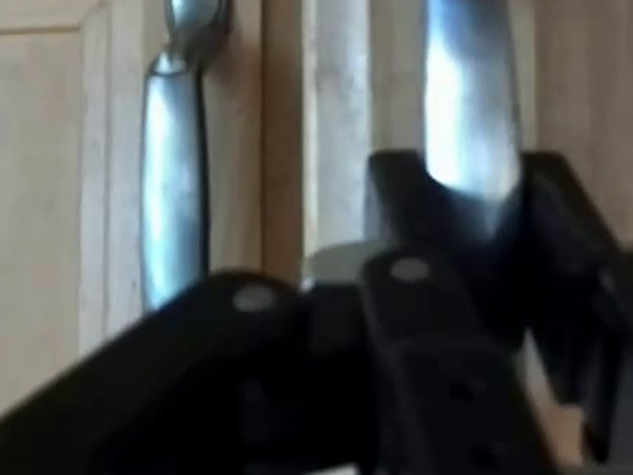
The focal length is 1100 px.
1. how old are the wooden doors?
i can't tell how old they are from a photo.
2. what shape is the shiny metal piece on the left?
it's long and narrow, running up and down with a pinched-in part near the top.
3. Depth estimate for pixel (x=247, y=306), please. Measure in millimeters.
119 millimeters
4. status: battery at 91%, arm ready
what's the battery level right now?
it's at 91%
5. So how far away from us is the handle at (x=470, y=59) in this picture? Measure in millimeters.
167 millimeters
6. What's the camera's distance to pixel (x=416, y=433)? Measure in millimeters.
94 millimeters
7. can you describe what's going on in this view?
a black gripper is in front of what look like light wooden cabinet doors, close to one of two shiny metal handles. the gripper fills much of the lower part of the view, and the picture is a bit blurry.
